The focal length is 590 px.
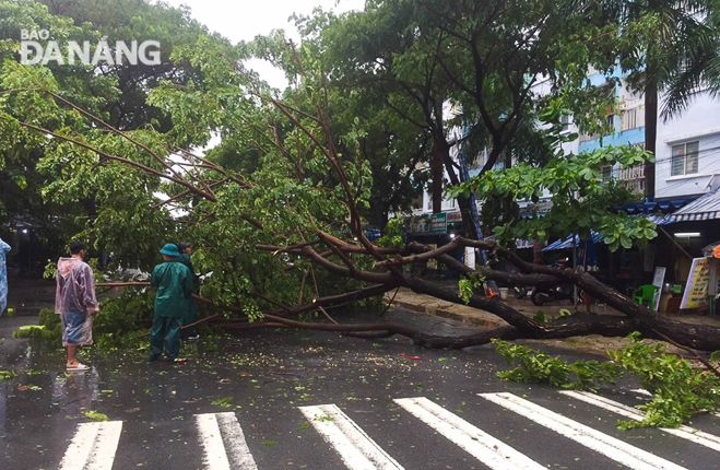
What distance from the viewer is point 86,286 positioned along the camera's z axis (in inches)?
296

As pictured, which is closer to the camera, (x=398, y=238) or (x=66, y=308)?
(x=66, y=308)

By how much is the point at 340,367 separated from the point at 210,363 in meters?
1.78

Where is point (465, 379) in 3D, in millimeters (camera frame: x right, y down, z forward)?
(1306, 1783, 7312)

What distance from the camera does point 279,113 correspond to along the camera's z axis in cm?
941

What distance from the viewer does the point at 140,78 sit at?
948 inches

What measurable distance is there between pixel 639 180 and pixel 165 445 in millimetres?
22520

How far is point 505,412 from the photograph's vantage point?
5754 mm

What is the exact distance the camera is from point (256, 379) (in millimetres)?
7102

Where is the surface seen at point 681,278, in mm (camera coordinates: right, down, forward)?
(8476, 1139, 15664)

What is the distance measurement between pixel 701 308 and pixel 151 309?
1262cm

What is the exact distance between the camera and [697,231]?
652 inches

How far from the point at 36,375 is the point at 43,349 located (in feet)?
6.93

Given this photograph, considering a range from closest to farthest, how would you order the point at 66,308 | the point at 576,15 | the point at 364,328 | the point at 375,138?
the point at 66,308 < the point at 364,328 < the point at 576,15 < the point at 375,138

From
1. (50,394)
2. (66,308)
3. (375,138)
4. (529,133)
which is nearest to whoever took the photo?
(50,394)

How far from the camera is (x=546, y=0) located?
13555 millimetres

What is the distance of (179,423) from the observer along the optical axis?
17.1 feet

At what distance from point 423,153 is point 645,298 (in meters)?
11.2

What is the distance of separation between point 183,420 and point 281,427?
3.03ft

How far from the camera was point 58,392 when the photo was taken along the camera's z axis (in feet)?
20.9

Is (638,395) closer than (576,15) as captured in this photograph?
Yes

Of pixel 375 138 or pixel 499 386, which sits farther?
pixel 375 138

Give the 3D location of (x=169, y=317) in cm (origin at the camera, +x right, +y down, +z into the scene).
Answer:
(-257, 111, 802)
